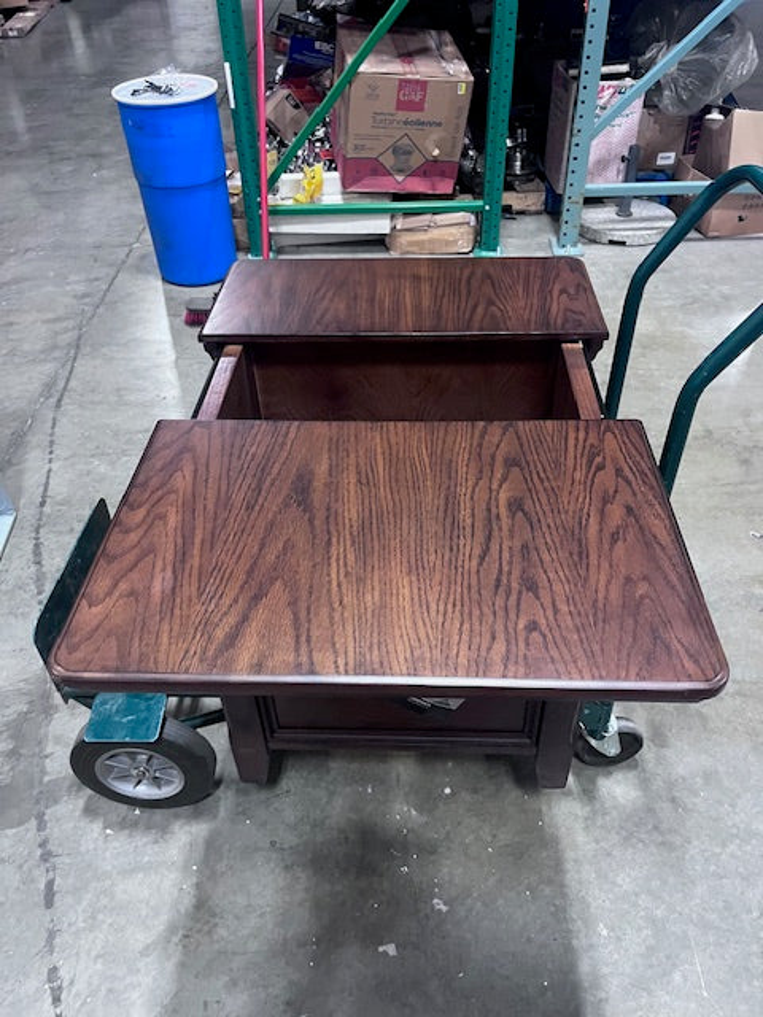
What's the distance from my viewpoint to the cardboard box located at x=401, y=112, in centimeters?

Looks like 358.9 centimeters.

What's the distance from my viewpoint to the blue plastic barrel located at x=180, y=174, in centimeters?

Looks like 354.3 centimeters.

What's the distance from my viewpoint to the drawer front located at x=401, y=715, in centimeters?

Looks like 215.3 centimeters.

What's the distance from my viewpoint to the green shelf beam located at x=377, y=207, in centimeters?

Looks like 384.0 centimeters.

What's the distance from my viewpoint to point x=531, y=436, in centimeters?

Looks like 192.1 centimeters.

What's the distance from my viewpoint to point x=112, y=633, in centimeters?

Looks like 167.7 centimeters.

